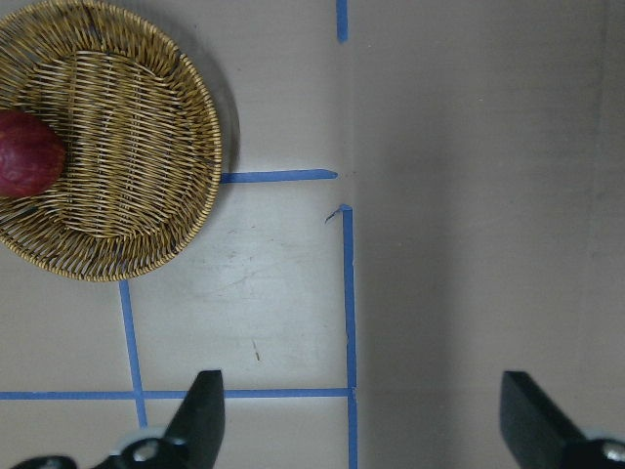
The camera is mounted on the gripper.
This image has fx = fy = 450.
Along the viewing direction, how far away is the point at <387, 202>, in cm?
44.5 cm
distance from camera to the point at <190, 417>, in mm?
118 mm
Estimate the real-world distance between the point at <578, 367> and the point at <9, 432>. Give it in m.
0.639 m
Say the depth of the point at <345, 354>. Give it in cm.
48.0 cm
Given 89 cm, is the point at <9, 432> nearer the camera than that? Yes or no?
Yes
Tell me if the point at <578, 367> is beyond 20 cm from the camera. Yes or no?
Yes
